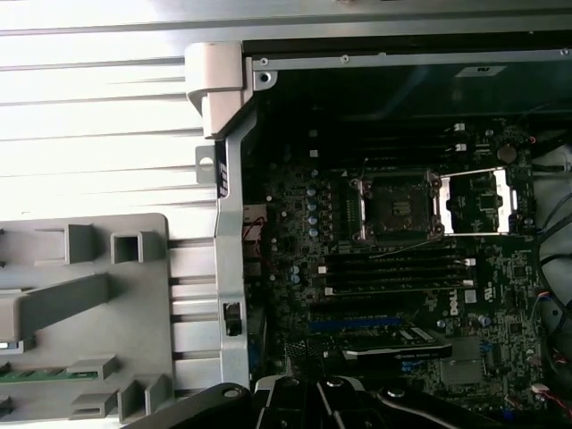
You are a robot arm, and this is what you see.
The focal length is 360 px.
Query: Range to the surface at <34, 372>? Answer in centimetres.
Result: 35.6cm
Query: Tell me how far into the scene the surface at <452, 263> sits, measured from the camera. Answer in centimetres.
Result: 36.0cm
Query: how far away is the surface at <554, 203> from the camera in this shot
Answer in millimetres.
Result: 374mm
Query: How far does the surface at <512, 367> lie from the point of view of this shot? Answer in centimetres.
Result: 36.3cm
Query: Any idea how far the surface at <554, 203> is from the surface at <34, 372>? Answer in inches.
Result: 22.4in
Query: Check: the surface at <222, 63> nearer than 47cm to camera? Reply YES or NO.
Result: YES
